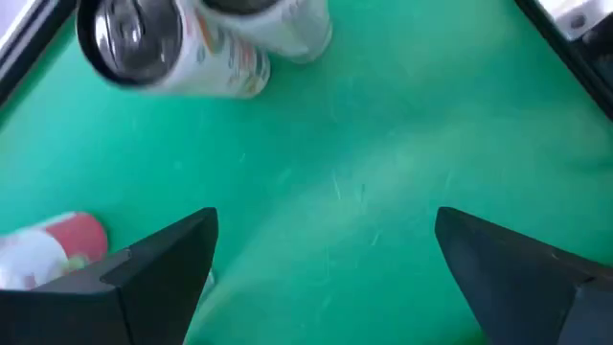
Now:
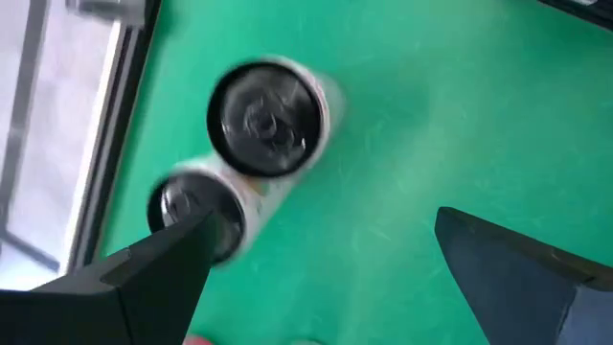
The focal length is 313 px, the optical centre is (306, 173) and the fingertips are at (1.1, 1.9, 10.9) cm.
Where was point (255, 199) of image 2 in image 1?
[200, 41]
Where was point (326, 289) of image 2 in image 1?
[239, 215]
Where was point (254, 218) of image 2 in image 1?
[190, 60]
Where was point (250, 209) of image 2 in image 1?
[190, 44]
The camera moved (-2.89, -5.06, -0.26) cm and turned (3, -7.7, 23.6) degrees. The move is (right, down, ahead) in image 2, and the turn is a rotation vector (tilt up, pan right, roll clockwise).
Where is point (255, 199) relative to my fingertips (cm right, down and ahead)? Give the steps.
In image 1: (200, 41)
Lens distortion: small
Corrected for the turn = (200, 41) rotated by (-3, 7.7, -23.6) degrees = (208, 106)
Shift in y = 106 - 199 = -93 px
Pixels from centre = 106 - 173 = -67 px
Depth = (focal length * move down - pixels from centre * move ahead) / shift = (313 * (-5.06) - (-67) * (-0.26)) / (-93) = (-1583.78 - 17.42) / (-93) = -1601.2 / (-93) = 17.2 cm
Right of the camera = (x - centre x) * depth / focal length = (255 - 306) * 17.2 / 313 = -2.8 cm
Down from the camera = (y - centre y) * depth / focal length = (199 - 173) * 17.2 / 313 = 1.4 cm
Offset = (right, down, depth) - fingertips = (-2.8, 1.4, 17.2) - (1.1, 1.9, 10.9) = (-3.9, -0.5, 6.3) cm
Between the fingers? no
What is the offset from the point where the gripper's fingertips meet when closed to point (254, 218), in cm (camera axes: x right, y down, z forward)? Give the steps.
In image 1: (190, 60)
Lens distortion: small
Corrected for the turn = (190, 60) rotated by (-3, 7.7, -23.6) degrees = (206, 127)
Shift in y = 127 - 218 = -91 px
Pixels from centre = 127 - 173 = -46 px
Depth = (focal length * move down - pixels from centre * move ahead) / shift = (313 * (-5.06) - (-46) * (-0.26)) / (-91) = (-1583.78 - 11.96) / (-91) = -1595.74 / (-91) = 17.5 cm
Right of the camera = (x - centre x) * depth / focal length = (254 - 306) * 17.5 / 313 = -2.9 cm
Down from the camera = (y - centre y) * depth / focal length = (218 - 173) * 17.5 / 313 = 2.5 cm
Offset = (right, down, depth) - fingertips = (-2.9, 2.5, 17.5) - (1.1, 1.9, 10.9) = (-4.0, 0.6, 6.6) cm
Between the fingers? no
